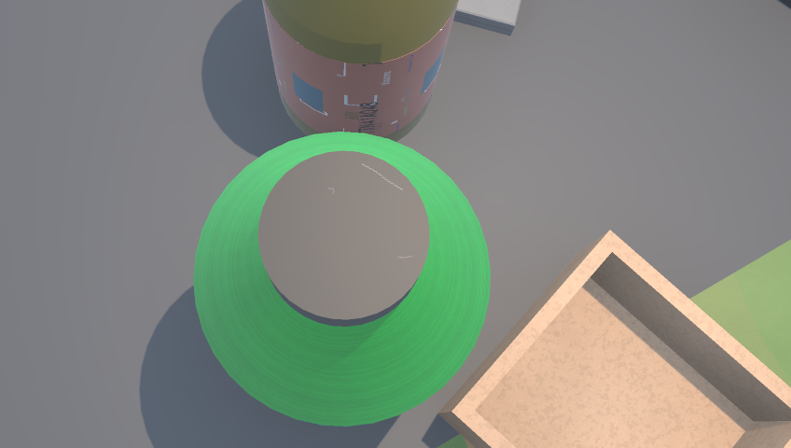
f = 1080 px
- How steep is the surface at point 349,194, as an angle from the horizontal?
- 0°
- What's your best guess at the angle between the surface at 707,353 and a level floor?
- 90°
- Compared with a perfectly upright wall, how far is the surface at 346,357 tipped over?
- 30°
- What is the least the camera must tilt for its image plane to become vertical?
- 79°
